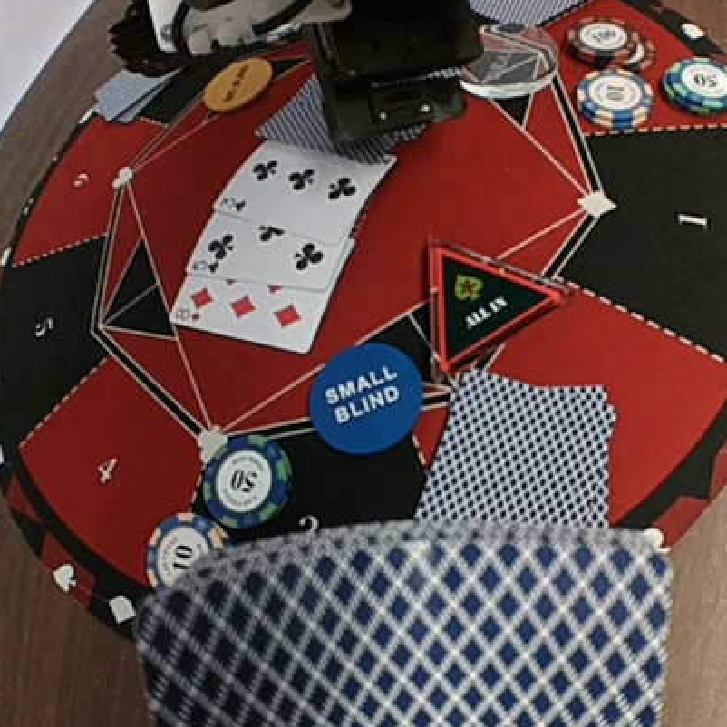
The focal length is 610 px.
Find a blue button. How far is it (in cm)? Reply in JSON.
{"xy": [368, 390], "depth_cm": 25.1}
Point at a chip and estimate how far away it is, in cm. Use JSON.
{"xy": [249, 472], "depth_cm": 24.7}
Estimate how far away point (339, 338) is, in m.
0.27
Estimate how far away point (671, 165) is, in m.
0.26
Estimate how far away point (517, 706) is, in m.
0.06
